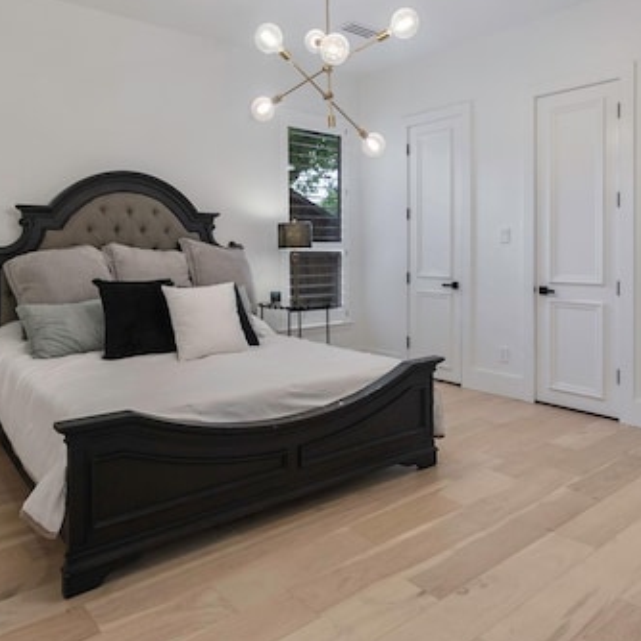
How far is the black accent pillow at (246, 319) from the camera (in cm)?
332.0
